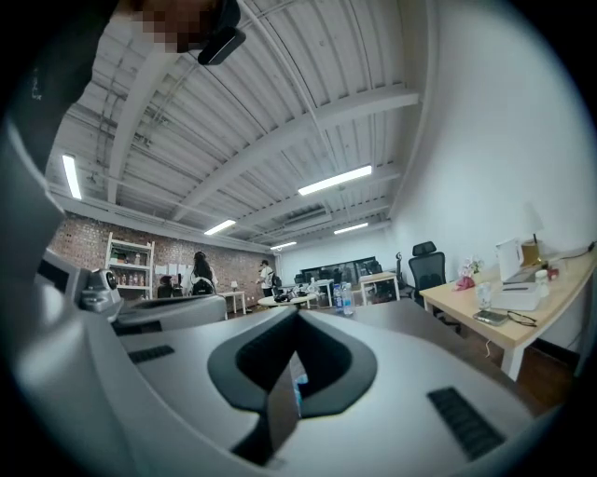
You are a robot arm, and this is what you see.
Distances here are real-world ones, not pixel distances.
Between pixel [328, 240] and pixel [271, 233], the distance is 2.0 m.
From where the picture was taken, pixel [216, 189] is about 2.2 m away.
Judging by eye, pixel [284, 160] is 2.3 m from the camera.
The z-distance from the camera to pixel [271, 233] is 4.7 m.
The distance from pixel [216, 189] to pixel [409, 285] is 5.4 m.
